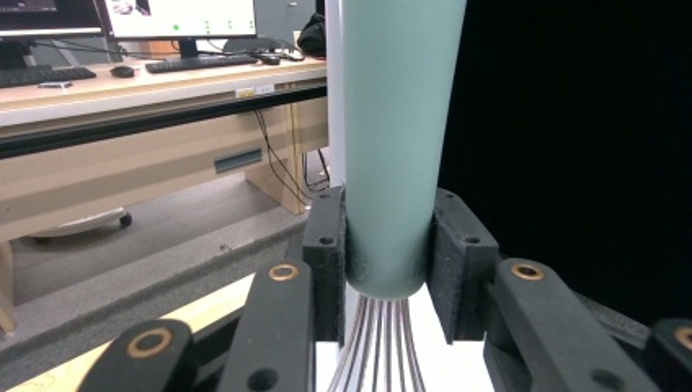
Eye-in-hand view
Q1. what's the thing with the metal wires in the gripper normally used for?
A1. It looks like a whisk, which is used for beating or mixing food like eggs and batter.

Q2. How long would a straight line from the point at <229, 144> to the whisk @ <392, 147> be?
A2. 1.53m.

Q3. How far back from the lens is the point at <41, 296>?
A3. 1.39m.

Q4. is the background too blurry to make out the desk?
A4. No, the desk in the background is clear enough to make out.

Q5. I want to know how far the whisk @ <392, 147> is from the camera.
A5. 0.08m.

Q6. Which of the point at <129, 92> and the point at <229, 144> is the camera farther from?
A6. The point at <229, 144>.

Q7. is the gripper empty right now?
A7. No, it's holding something with a mint-green handle.

